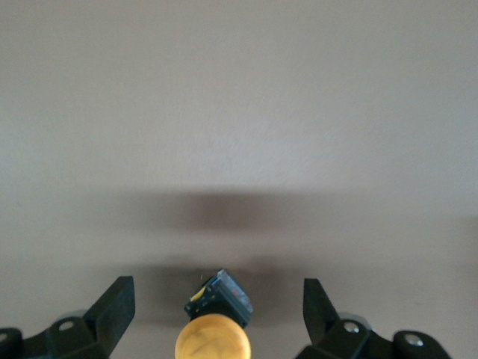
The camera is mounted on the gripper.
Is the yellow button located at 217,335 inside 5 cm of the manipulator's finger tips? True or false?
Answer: true
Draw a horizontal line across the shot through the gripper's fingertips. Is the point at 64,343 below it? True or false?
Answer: true
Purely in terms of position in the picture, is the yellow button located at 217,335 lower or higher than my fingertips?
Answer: lower
